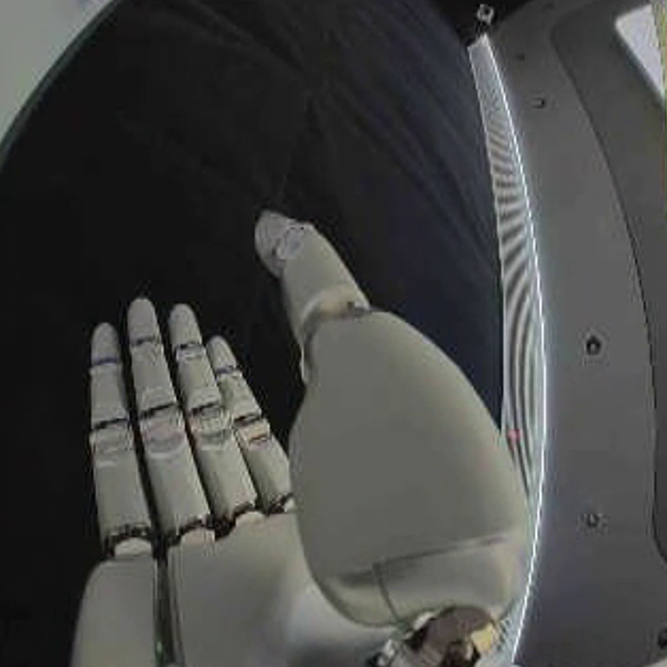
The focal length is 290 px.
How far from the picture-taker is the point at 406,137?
1.081 metres

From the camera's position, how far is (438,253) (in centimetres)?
113.1

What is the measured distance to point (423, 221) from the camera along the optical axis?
108.4 centimetres

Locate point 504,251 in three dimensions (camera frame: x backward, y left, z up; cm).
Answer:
(-161.1, -107.9, 41.4)

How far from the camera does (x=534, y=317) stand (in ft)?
4.743

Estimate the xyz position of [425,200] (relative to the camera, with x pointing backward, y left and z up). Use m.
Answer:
(-1.116, -0.387, 0.441)

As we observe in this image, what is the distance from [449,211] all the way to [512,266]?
66.8 centimetres

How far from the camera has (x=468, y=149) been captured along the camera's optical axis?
1523mm

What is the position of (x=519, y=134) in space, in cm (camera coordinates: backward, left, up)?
(-164.5, -134.5, 113.9)

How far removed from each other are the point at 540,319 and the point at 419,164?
103.1cm

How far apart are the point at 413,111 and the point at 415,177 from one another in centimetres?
31.2

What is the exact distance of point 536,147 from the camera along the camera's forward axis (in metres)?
1.536

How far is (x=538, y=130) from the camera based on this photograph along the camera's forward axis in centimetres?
151.7

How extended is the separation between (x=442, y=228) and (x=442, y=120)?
0.592 m

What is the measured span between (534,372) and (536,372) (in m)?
0.018

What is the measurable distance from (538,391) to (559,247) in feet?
2.289

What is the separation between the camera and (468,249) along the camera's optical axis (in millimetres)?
1327

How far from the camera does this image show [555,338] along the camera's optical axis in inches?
53.73
